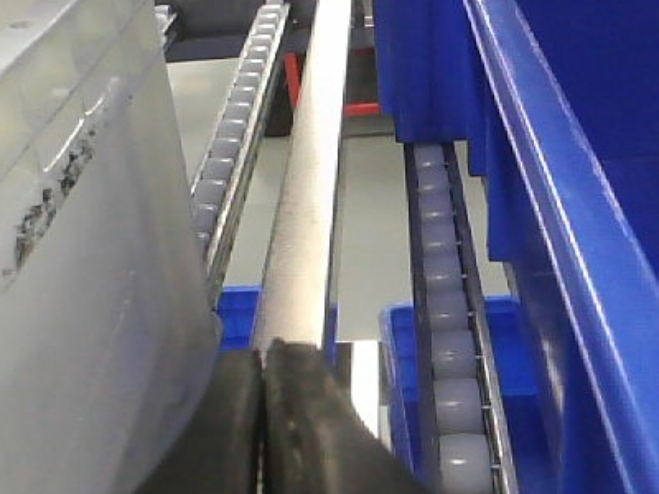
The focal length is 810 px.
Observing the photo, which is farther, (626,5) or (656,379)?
(626,5)

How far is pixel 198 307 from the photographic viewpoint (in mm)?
429

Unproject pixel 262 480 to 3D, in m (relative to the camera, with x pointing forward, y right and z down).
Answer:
(0.083, -0.007, 0.023)

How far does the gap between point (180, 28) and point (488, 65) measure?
96.0 centimetres

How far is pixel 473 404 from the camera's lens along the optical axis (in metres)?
0.413

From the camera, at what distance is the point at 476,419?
0.405 m

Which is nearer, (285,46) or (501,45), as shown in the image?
(501,45)

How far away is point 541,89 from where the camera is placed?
283mm

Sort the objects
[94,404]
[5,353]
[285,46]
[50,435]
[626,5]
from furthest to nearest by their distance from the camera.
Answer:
[285,46], [626,5], [94,404], [50,435], [5,353]

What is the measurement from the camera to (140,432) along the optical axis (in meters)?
0.342

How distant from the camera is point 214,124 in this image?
0.731 m

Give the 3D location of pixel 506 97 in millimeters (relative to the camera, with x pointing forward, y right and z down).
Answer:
(289, 62, -53)

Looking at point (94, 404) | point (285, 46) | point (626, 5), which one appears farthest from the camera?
point (285, 46)

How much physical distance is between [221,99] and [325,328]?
15.70 inches

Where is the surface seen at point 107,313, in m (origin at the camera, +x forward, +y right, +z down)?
(0.294, -0.081, 0.024)

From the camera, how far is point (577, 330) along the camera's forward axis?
0.186m

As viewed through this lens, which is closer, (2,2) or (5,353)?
(5,353)

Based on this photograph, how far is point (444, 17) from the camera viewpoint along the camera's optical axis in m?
0.586

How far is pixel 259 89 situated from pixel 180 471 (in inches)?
28.24

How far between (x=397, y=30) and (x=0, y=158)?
440 millimetres

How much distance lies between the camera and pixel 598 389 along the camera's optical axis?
0.557 ft

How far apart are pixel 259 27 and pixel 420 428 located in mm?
632

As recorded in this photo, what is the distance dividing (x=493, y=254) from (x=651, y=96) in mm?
171
